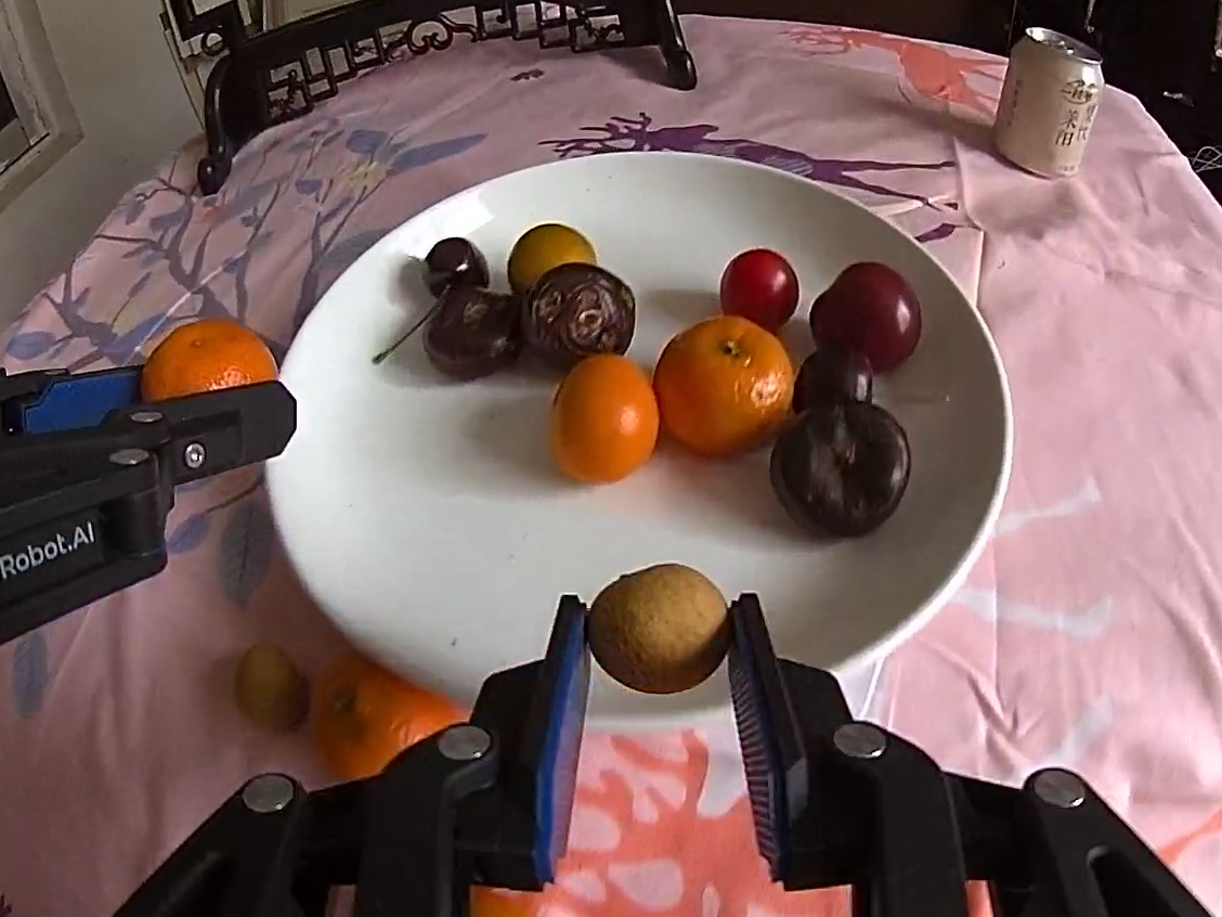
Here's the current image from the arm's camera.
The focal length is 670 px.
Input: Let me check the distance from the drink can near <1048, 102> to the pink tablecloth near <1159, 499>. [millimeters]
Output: 260
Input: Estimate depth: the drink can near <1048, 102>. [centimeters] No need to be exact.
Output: 32
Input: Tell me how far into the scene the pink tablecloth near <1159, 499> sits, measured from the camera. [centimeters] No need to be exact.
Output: 21
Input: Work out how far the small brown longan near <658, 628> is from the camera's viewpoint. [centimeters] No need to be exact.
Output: 11
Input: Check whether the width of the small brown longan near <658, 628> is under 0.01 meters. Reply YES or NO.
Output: NO.
